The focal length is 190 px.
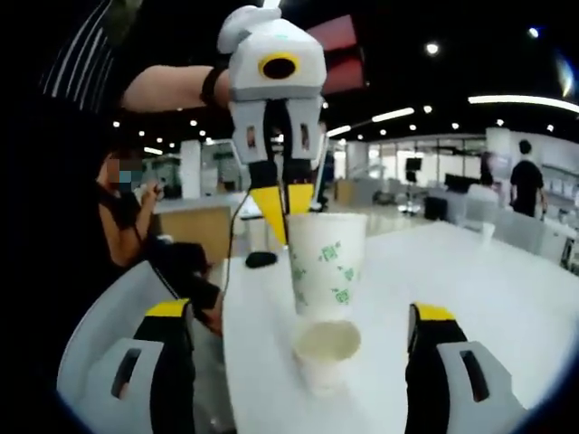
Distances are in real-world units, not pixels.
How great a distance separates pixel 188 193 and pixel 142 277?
5884 millimetres

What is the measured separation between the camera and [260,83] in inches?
4.73

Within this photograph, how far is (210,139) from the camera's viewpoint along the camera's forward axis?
5.04 meters

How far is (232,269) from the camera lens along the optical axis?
52.0 cm

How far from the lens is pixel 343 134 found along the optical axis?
18.235 ft

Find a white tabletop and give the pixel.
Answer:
(507, 289)

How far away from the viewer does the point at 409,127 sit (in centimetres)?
451.4

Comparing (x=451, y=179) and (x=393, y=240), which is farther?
(x=451, y=179)

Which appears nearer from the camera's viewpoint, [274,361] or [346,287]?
[346,287]

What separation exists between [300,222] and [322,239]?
0.02 meters

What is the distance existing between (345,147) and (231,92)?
20.126 ft

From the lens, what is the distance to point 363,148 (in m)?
5.48

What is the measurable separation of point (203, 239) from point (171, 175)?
4.37 meters

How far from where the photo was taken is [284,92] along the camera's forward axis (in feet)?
0.45

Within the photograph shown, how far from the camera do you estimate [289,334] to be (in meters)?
0.29

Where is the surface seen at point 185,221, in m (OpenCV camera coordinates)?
(-1.174, 0.019, 1.741)

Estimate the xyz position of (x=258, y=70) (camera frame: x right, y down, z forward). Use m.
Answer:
(-0.030, -0.108, 0.105)

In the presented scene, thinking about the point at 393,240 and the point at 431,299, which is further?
the point at 393,240
